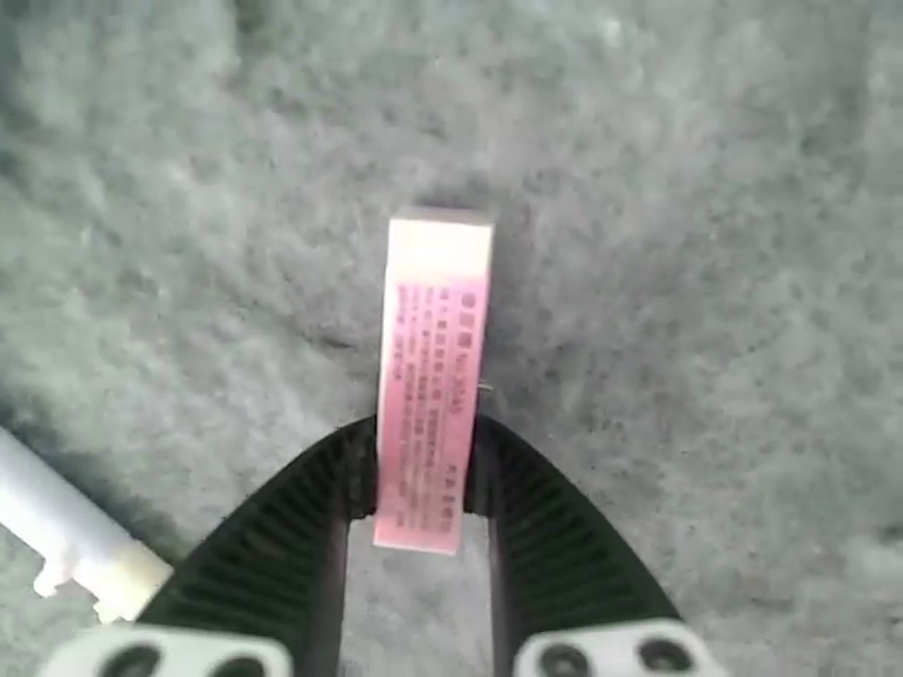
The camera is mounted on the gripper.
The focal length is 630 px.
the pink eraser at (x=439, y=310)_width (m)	0.016
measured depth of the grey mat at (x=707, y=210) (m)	0.107
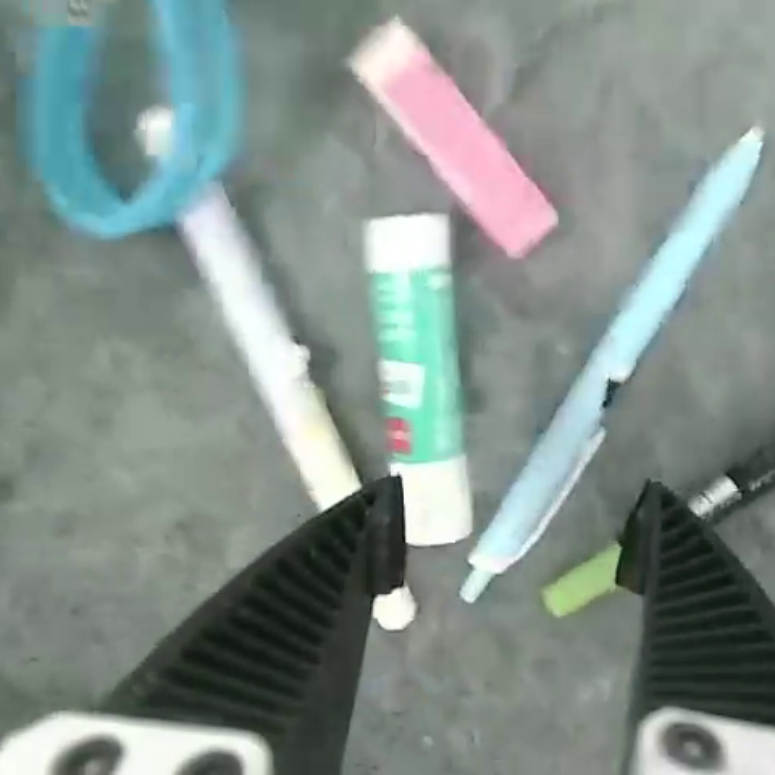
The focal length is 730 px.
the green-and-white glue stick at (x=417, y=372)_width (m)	0.021
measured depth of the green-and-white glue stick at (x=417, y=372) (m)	0.182
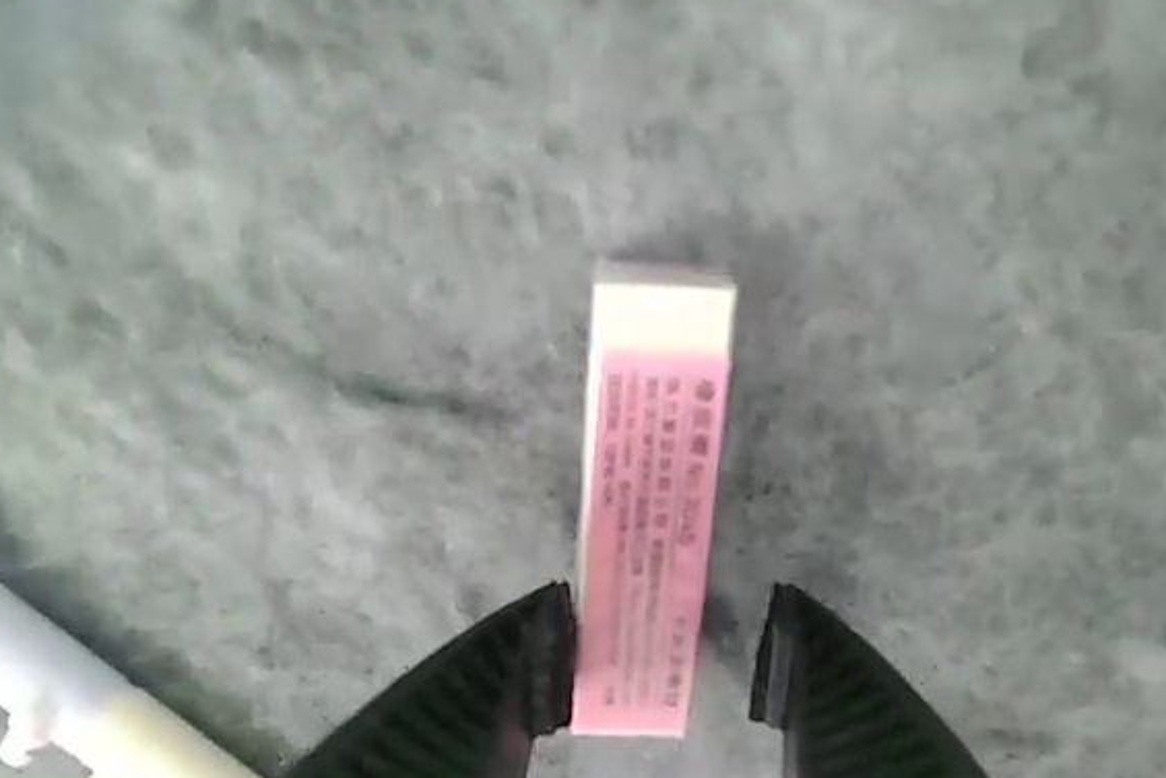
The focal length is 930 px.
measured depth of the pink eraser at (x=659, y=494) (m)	0.116
